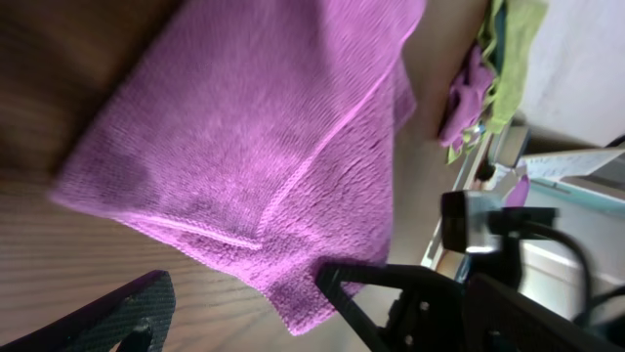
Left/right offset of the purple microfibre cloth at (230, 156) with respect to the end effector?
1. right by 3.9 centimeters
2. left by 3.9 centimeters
2. left by 3.9 centimeters
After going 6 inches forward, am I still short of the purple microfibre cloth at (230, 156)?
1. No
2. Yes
1. No
